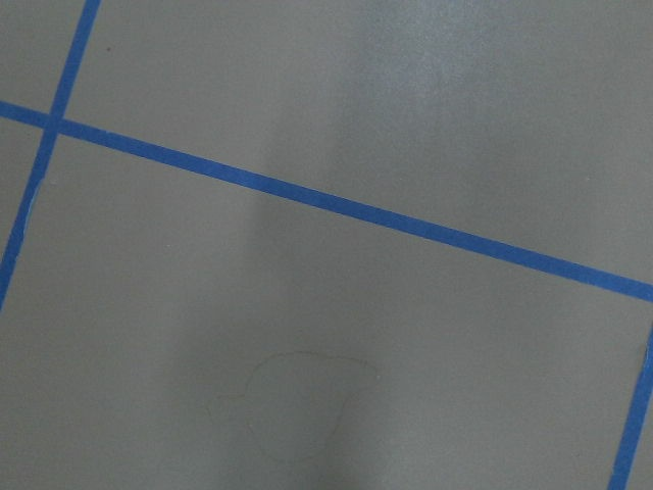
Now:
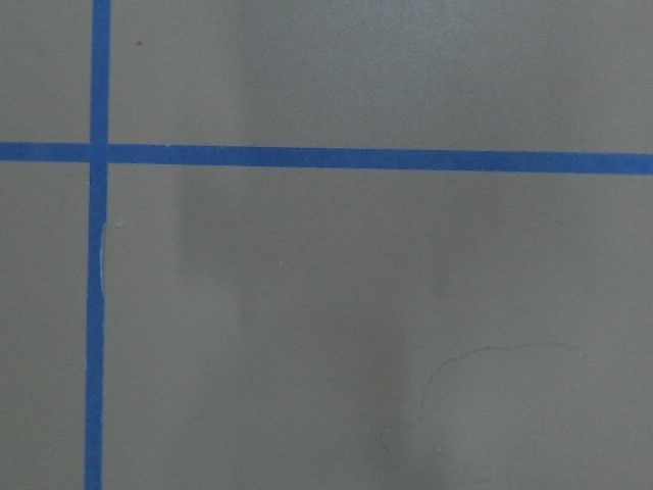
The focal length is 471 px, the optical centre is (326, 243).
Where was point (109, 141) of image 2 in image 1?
[64, 116]
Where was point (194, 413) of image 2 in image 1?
[67, 346]
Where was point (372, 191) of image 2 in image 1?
[252, 207]
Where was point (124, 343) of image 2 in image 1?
[29, 276]
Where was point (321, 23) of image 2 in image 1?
[248, 72]
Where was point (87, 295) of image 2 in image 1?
[11, 231]
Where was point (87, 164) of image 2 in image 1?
[42, 130]
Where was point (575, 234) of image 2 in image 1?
[397, 279]
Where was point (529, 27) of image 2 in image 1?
[399, 114]
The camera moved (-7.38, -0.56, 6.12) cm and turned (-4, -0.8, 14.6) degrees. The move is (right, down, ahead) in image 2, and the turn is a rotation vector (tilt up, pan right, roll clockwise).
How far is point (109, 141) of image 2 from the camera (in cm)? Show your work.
Same point in image 1: (64, 116)
Lens distortion: small
Without the rotation = (64, 116) rotated by (4, 0.8, -14.6) degrees = (40, 152)
Disparity in x = 40 - 109 = -69 px
Pixels from centre = 40 - 326 = -286 px
Depth = (focal length * move right - pixels from centre * move ahead) / disparity = (471 * (-7.38) - (-286) * 6.12) / (-69) = (-3475.98 - (-1750.32)) / (-69) = -1725.66 / (-69) = 25.0 cm
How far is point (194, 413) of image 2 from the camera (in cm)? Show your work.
Same point in image 1: (67, 346)
Lens distortion: small
Without the rotation = (67, 346) rotated by (4, 0.8, -14.6) degrees = (109, 371)
Disparity in x = 109 - 194 = -85 px
Pixels from centre = 109 - 326 = -217 px
Depth = (focal length * move right - pixels from centre * move ahead) / disparity = (471 * (-7.38) - (-217) * 6.12) / (-85) = (-3475.98 - (-1328.04)) / (-85) = -2147.94 / (-85) = 25.3 cm
